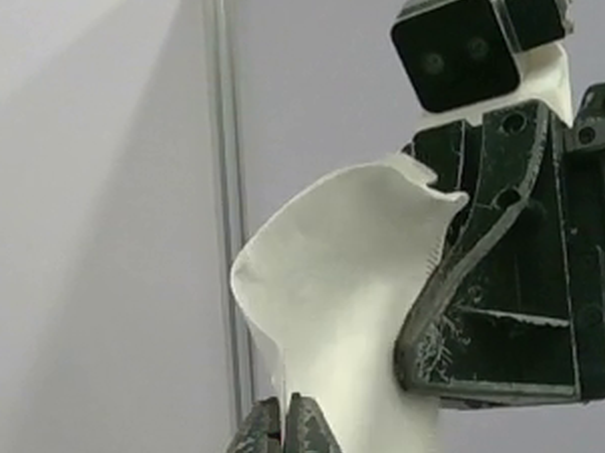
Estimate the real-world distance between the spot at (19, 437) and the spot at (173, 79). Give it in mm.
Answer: Around 449 mm.
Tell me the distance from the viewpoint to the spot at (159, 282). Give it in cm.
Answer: I'd estimate 90.5 cm.
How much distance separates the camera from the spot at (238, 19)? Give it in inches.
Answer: Roughly 40.5 in from the viewpoint.
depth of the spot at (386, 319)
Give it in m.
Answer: Maybe 0.197 m.
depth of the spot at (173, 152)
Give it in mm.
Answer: Close to 941 mm.
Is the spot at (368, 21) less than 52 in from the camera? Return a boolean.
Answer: true
